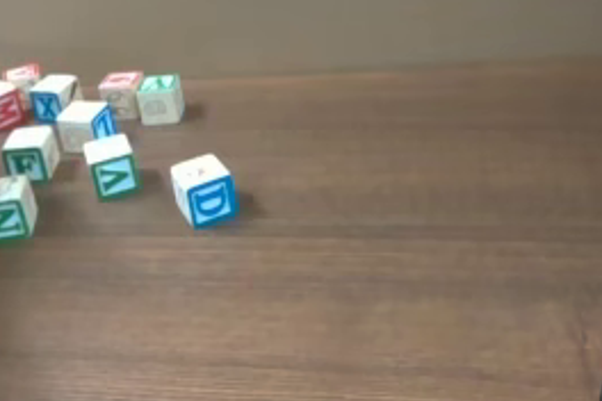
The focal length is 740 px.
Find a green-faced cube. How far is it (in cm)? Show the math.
Position in the image: (108, 151)
Edge pixels: (103, 137), (121, 196)
Apparent size = sqrt((121 - 103)^2 + (196 - 137)^2) = 62 px
Real size: about 4.2 cm
Distance = focal length * real size / apparent size = 740 * 4.2 / 62 = 50.1 cm
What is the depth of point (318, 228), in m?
0.438
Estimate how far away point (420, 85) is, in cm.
59.4
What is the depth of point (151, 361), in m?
0.359
